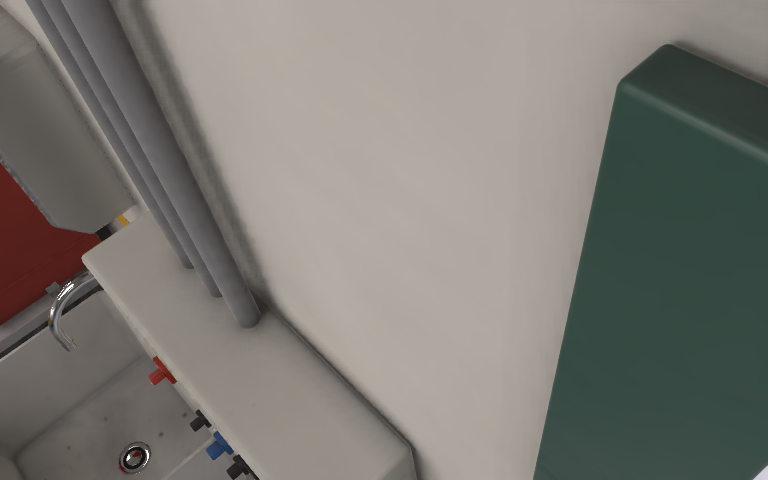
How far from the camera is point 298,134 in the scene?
0.388m

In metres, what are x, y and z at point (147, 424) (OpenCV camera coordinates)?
(-0.652, 0.509, 1.857)

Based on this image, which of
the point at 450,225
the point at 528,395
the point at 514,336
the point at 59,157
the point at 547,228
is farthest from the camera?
the point at 59,157

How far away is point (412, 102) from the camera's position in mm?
271

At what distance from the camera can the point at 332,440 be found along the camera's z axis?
67.1 centimetres

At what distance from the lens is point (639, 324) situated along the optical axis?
0.206 m

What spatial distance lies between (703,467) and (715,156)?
13.2cm

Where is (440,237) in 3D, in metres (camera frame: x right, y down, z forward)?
(0.028, -0.001, 0.328)

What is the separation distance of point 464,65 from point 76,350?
71.97 inches

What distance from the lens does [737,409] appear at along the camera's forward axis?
0.195m

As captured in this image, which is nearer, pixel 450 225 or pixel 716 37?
pixel 716 37

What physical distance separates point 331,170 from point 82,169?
79.3cm

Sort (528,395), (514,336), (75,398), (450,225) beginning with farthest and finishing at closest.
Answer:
(75,398) > (528,395) > (514,336) > (450,225)

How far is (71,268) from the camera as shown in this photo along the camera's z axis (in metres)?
1.792

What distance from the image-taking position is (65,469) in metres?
1.803

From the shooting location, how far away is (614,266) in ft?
0.649

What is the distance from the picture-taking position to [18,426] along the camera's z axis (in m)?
1.805

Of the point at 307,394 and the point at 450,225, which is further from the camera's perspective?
the point at 307,394

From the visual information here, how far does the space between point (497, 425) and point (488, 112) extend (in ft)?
0.855

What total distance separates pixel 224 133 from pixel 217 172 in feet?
0.315

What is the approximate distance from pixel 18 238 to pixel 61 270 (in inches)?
6.60

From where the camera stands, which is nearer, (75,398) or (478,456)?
(478,456)

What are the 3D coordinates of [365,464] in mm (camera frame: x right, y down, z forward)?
(-18, 218, 653)
